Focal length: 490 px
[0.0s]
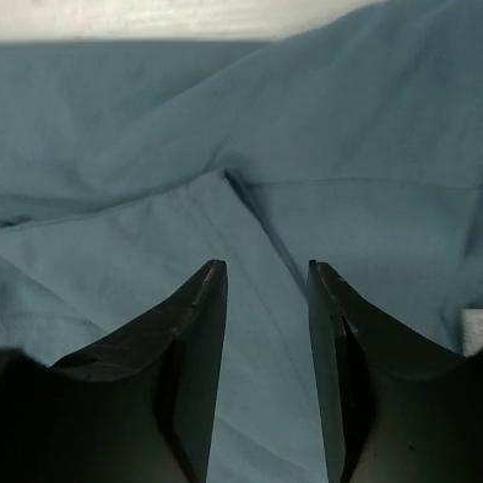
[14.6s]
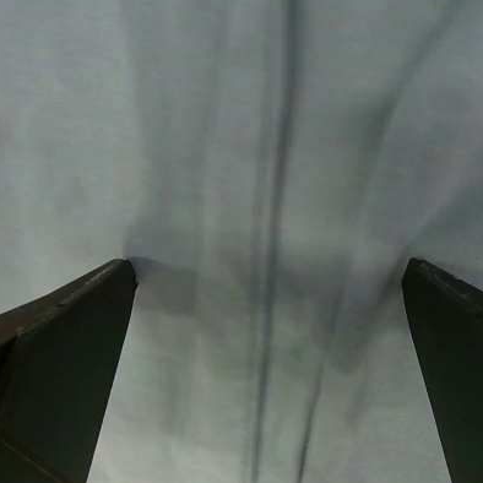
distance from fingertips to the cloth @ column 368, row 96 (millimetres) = 60
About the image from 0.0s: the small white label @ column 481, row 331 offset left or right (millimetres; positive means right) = 94
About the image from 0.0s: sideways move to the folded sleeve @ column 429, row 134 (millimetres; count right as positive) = 68
